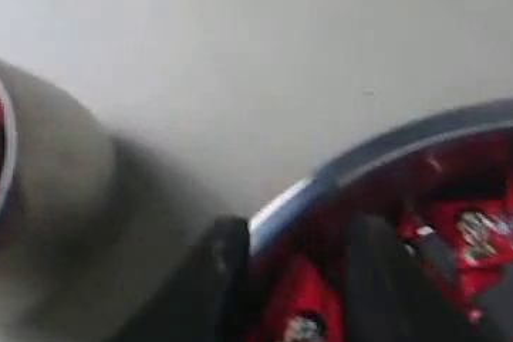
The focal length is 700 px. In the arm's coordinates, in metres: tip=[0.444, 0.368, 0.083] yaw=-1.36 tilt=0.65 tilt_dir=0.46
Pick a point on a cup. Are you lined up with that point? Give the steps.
Cup: pixel (50, 180)
Where the gripper would land if lowered straight down: (353, 269)
Offset right in the image ≈ -0.071 m
Offset up in the image ≈ 0.020 m
Image right, in the arm's axes = (cos(yaw), sin(yaw)) = (cos(-1.36), sin(-1.36)) = (0.209, -0.978)
Image up, in the arm's axes = (-sin(yaw), cos(yaw)) = (0.978, 0.209)
Move = offset right * image right + offset up * image up = -0.071 * (0.209, -0.978) + 0.020 * (0.978, 0.209) = (0.005, 0.074) m
New position = tip + move = (0.444, 0.368) + (0.005, 0.074) = (0.449, 0.442) m
Distance to move = sqrt(0.005^2 + 0.074^2) = 0.074 m
Lined up (within 0.02 m)? 0.074 >= 0.02, so no
